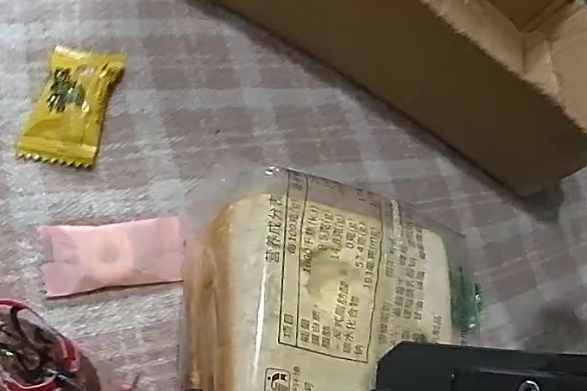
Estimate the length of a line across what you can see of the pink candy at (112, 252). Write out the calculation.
Actual size ≈ 2.0 cm
Opposite edges: (110, 224), (115, 287)
Size in the image = √((115 - 110)² + (287 - 224)²) = 63 px
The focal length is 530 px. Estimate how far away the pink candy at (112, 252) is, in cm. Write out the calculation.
Depth = focal length · actual size / size in the image = 530 · 2.0 / 63 = 16.8 cm
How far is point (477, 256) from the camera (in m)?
0.247
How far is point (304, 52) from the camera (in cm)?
23.1
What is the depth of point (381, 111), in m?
0.245
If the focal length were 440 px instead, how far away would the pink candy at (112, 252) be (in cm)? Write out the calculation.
Depth = focal length · actual size / size in the image = 440 · 2.0 / 63 = 14.0 cm
